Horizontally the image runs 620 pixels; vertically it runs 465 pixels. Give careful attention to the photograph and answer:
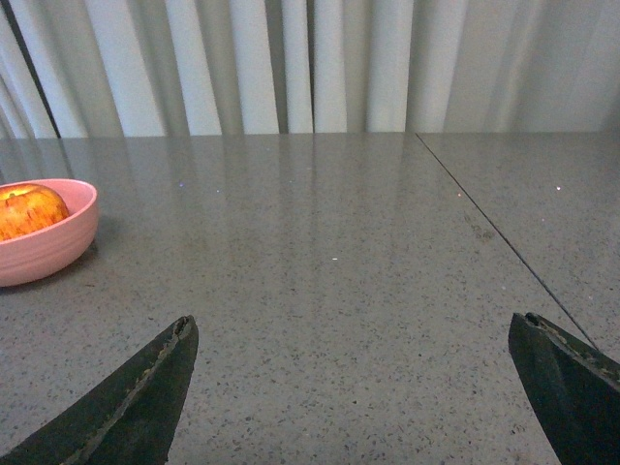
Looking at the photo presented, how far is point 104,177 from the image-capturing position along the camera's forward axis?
0.53m

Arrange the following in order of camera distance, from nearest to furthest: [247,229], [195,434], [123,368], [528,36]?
[123,368] < [195,434] < [247,229] < [528,36]

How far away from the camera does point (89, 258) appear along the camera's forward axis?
34.6cm

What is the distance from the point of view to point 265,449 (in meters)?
0.19

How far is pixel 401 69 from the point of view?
649 millimetres

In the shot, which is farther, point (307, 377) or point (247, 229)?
point (247, 229)

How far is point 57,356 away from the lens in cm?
24.6

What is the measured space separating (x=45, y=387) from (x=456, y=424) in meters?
0.24

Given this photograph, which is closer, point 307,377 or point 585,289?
point 307,377

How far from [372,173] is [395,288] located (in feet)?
0.84

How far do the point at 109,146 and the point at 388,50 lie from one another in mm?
493

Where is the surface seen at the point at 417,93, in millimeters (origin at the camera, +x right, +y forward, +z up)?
(190, 687, 257)

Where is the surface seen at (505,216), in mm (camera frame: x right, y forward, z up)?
(210, 414, 22)

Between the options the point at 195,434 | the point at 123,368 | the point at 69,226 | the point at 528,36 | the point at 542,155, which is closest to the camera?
the point at 123,368

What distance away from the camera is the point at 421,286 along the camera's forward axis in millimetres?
308

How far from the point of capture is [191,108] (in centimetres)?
67.4

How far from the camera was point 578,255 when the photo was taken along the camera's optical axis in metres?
0.35

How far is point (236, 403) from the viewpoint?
0.22 meters

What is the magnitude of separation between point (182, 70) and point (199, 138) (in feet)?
0.37

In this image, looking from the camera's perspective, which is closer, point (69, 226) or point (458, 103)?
point (69, 226)

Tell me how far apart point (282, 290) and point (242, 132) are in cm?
48.0

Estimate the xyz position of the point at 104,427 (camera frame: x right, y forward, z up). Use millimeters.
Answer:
(-34, 64, -32)

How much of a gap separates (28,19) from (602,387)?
31.99 inches
